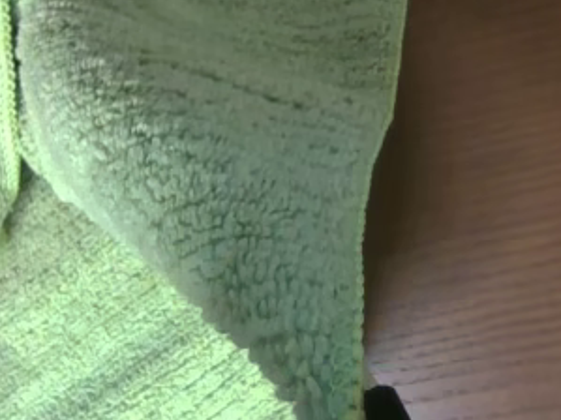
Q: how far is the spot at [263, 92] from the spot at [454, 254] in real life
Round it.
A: Roughly 9 cm in a straight line.
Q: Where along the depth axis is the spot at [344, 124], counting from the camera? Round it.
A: I'd say 18 cm.
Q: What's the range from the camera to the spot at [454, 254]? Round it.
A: The spot at [454, 254] sits about 22 cm away.
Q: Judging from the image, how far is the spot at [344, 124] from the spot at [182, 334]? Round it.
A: Straight line: 10 cm.
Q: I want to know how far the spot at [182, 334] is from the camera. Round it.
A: Approximately 22 cm.
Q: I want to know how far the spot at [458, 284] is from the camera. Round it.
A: Roughly 22 cm.
